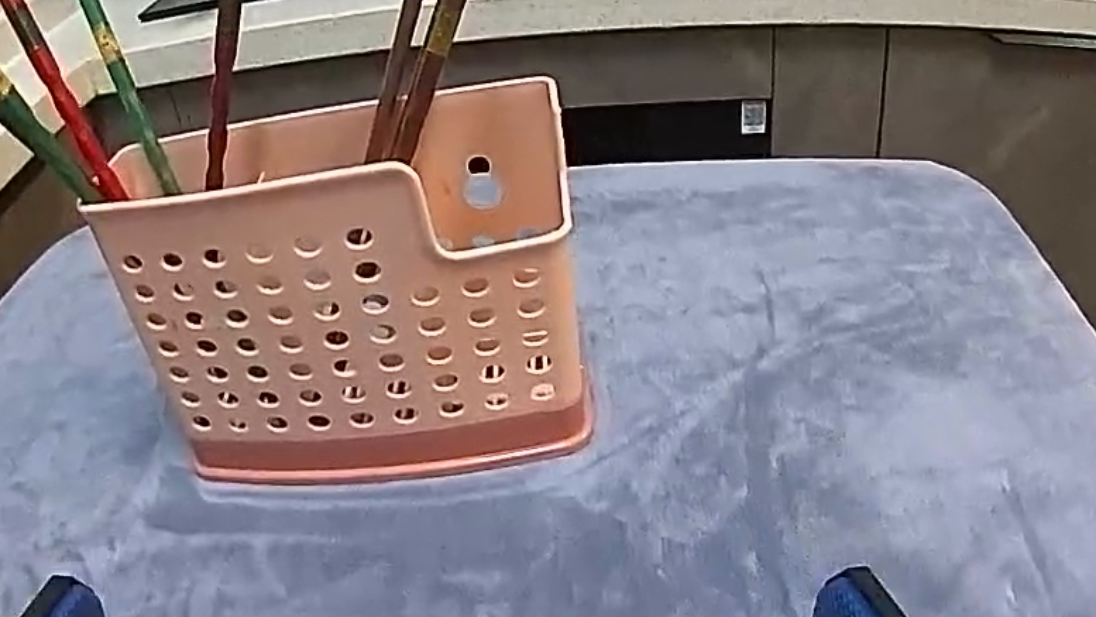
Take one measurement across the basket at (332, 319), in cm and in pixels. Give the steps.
Actual size ≈ 16.0 cm
Opposite edges: (315, 111), (368, 480)
Size in the image = √((368 - 315)² + (480 - 111)²) = 373 px
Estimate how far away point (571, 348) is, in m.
0.351
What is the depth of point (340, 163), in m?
0.358
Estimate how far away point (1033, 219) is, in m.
0.851
